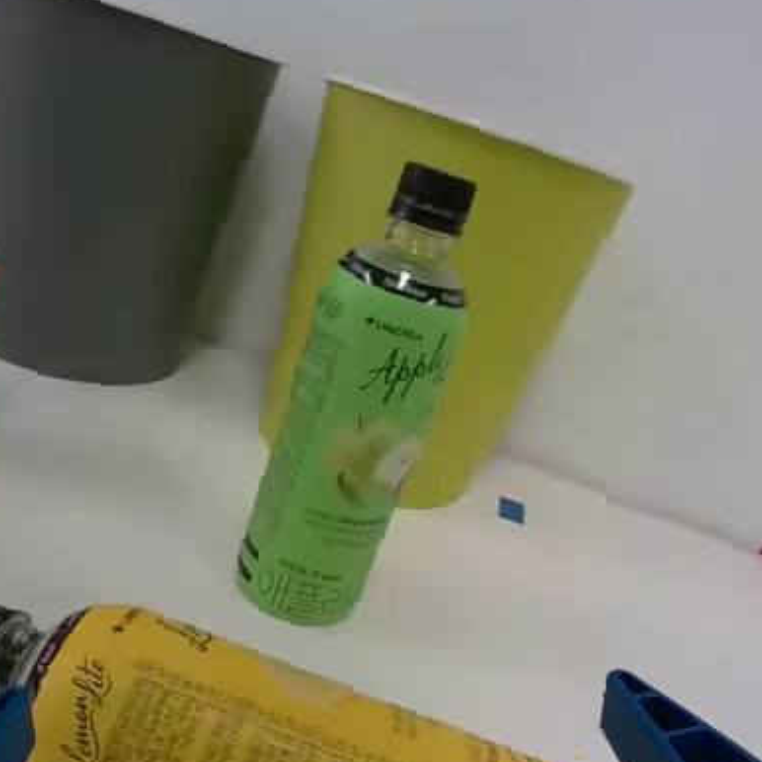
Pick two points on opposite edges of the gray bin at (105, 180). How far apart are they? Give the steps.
Actual span ≈ 22.9 cm
Edges: (8, 360), (124, 10)
Span in pixels = √((124 - 8)² + (360 - 10)²) = 369 px
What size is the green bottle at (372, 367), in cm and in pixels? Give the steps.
Actual span ≈ 20.6 cm
Edges: (285, 619), (440, 172)
Span in pixels = √((440 - 285)² + (619 - 172)²) = 473 px
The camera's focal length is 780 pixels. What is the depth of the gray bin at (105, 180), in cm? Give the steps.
Distance from the camera = focal length × actual span / span in pixels = 780 × 22.9 / 369 = 48.4 cm
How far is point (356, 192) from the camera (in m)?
0.432
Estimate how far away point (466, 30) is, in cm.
54.6
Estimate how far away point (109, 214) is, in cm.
48.0
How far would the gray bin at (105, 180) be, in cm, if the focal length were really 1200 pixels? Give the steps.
Distance from the camera = focal length × actual span / span in pixels = 1200 × 22.9 / 369 = 74.5 cm
